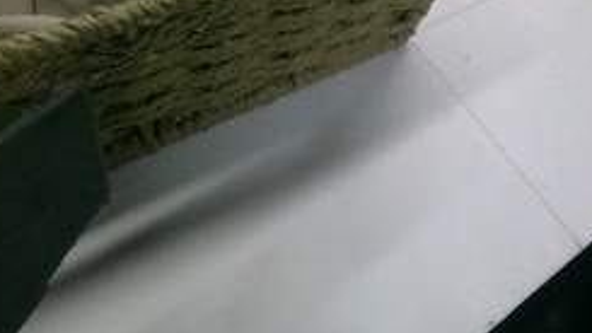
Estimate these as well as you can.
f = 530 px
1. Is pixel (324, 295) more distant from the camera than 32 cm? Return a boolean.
false
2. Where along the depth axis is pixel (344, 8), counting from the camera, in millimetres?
165 mm
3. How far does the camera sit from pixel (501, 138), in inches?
7.9 in
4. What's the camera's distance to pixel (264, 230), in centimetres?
16.8 cm
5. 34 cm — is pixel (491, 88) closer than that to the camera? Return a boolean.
true
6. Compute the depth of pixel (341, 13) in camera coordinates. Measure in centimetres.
16.7 cm
